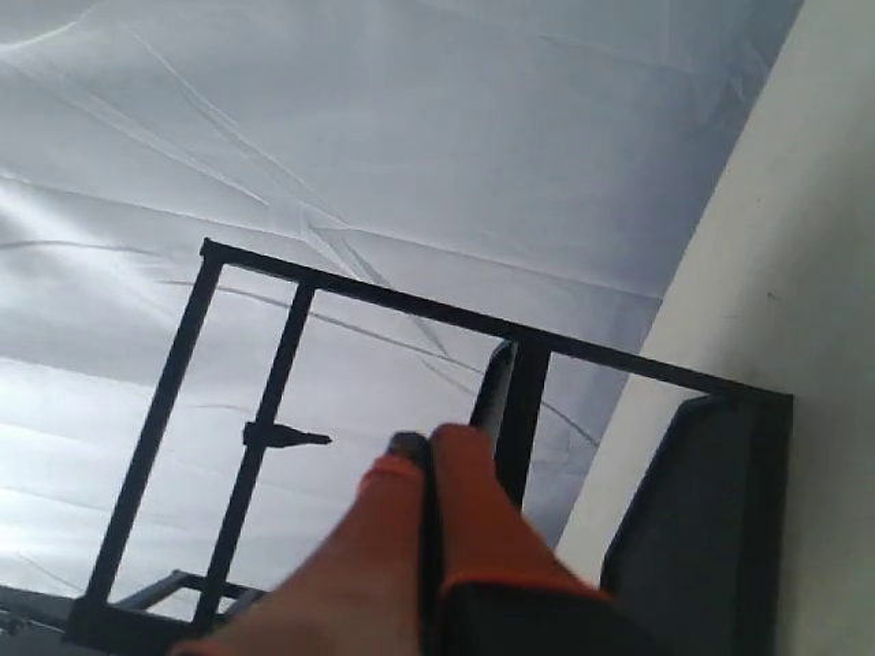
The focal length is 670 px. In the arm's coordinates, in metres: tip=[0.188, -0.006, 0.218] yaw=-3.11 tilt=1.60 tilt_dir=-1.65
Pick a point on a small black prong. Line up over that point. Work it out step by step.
Small black prong: pixel (290, 438)
Going straight down, the gripper lands: right of the image
Offset right in the image ≈ -0.133 m
Offset up in the image ≈ 0.262 m
Image right, in the arm's axes = (cos(yaw), sin(yaw)) = (cos(-3.11), sin(-3.11)) = (-1.000, -0.032)
Image up, in the arm's axes = (-sin(yaw), cos(yaw)) = (0.032, -1.000)
Move = offset right * image right + offset up * image up = -0.133 * (-1.000, -0.032) + 0.262 * (0.032, -1.000) = (0.141, -0.258) m
Target = tip + move = (0.188, -0.006) + (0.141, -0.258) = (0.329, -0.264) m
Length of the move = sqrt(0.141^2 + (-0.258)^2) = 0.294 m
Already lined up (within 0.02 m)? 0.294 >= 0.02, so no
